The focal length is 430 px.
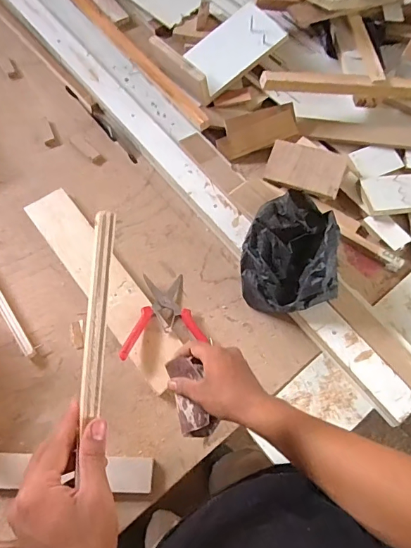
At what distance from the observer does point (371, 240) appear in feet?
2.611

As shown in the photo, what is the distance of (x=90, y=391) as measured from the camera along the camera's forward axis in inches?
15.12

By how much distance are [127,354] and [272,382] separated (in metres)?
0.241

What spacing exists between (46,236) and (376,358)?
0.602 metres

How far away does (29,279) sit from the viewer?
740mm

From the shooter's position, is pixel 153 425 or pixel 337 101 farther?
pixel 337 101

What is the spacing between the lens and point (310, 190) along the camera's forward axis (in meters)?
0.820

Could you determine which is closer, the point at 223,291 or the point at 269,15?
the point at 223,291

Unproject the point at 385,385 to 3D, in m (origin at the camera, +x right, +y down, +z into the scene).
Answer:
(0.285, 0.177, 0.679)

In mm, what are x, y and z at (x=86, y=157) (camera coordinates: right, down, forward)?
(-238, -232, 852)

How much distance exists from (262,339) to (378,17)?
790 mm

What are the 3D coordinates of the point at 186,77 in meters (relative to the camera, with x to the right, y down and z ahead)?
(-0.036, -0.382, 0.832)

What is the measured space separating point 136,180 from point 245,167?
0.721 ft

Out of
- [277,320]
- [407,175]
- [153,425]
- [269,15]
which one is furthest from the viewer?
[269,15]

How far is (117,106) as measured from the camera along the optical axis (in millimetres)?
854

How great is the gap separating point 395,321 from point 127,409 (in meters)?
0.480

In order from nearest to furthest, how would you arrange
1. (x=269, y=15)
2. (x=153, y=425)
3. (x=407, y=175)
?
(x=153, y=425), (x=407, y=175), (x=269, y=15)

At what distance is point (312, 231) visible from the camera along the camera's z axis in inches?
28.24

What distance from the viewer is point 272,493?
0.464 metres

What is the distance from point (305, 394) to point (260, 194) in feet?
1.185

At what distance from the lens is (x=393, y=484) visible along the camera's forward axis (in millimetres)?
401

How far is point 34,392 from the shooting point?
2.199 feet

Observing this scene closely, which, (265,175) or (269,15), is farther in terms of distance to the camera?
(269,15)
